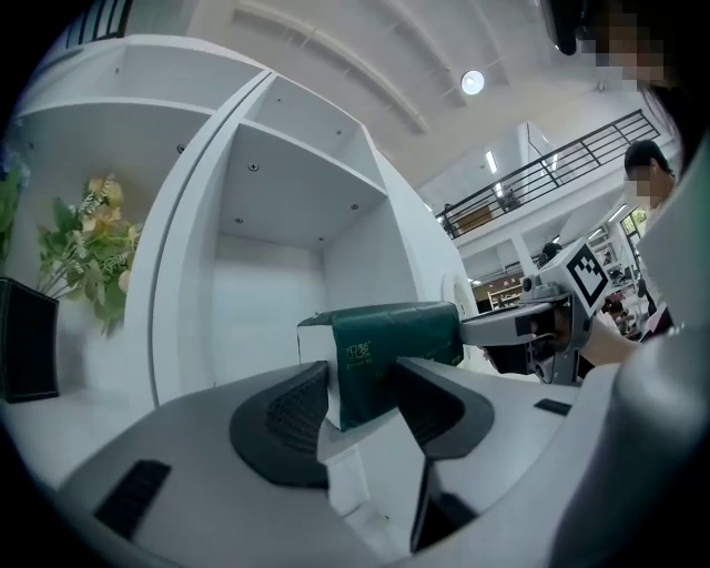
| the pack range from camera | 10.3 centimeters |
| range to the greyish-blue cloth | Not in the image |
